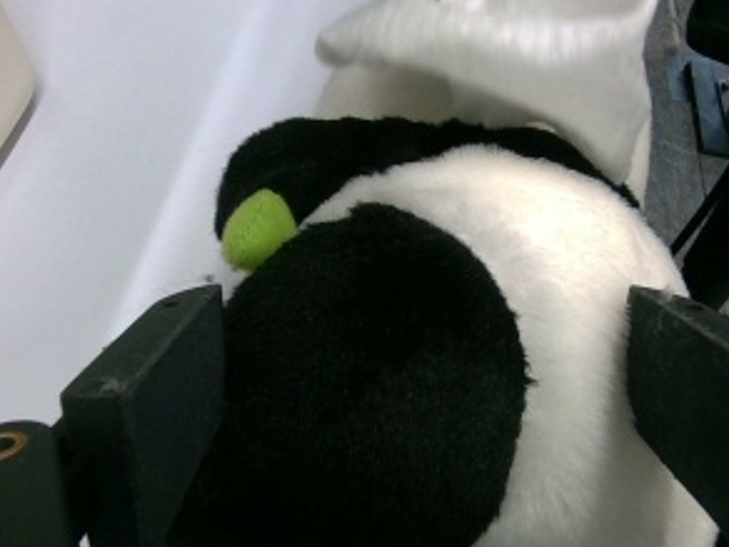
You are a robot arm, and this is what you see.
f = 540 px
1. Looking at this photo, would you say point <151, 268> is nearer to the camera than point <458, 231>?
no
2. Which is further off, point <508, 285> or point <53, 295>?
point <53, 295>
3. whether point <590, 433> is farther from the viewer than point <665, 231>
no
4. How far does point <690, 118> lie from the point of view of this shot? Report lengths in millimeters. Number only.
1249
